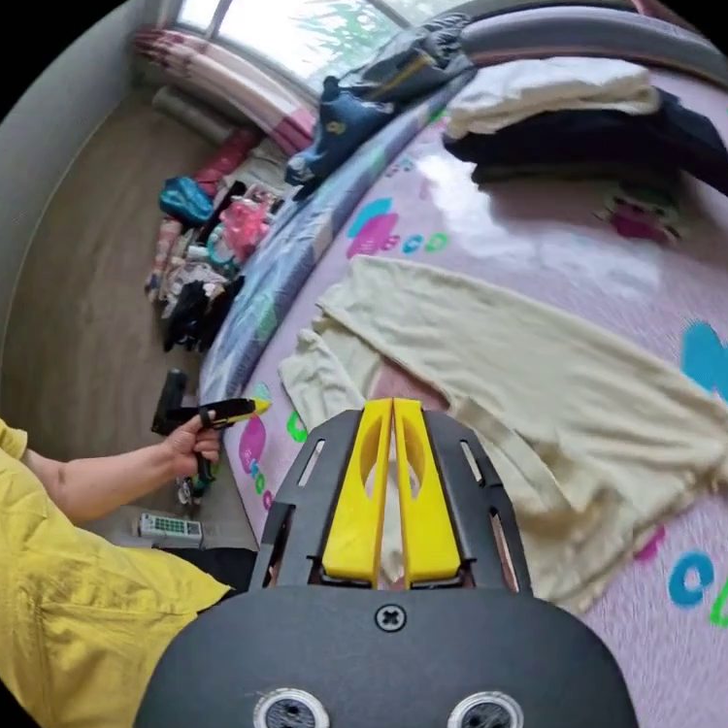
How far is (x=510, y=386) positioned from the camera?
226 millimetres

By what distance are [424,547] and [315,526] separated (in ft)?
0.094

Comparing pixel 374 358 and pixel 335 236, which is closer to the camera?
pixel 374 358

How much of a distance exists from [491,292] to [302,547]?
0.990 ft

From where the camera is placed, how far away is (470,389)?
0.825 feet

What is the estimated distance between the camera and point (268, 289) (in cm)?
74.6

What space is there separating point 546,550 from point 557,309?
215mm

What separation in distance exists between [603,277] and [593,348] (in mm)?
86

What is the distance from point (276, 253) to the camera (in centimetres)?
87.4

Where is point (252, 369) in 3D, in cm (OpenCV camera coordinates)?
(-30.4, 0.9, 71.9)

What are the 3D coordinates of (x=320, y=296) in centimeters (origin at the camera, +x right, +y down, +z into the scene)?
(-8.7, -13.5, 54.0)

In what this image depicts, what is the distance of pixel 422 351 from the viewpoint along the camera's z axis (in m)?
0.315

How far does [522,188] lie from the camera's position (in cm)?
31.4

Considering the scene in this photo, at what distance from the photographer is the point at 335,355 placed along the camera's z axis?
44.8 cm

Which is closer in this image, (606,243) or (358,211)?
(606,243)

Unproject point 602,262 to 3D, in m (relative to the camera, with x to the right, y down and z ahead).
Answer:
(0.237, -0.115, 0.204)

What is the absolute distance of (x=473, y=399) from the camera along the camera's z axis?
236 mm

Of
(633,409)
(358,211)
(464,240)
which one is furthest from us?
(358,211)

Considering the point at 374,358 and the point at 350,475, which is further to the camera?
the point at 374,358

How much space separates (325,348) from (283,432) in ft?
0.551

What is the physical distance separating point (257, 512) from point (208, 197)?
2.446m

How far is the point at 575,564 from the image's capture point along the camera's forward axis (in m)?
0.121

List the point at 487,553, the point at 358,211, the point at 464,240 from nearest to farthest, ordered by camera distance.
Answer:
the point at 487,553 → the point at 464,240 → the point at 358,211
